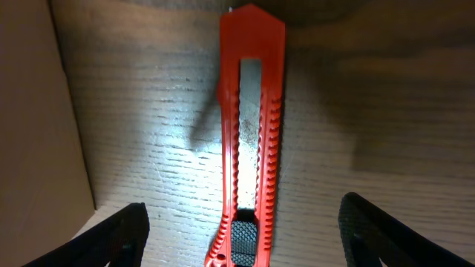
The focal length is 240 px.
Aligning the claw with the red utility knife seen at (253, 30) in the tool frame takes 6 mm to the right and 69 mm up.
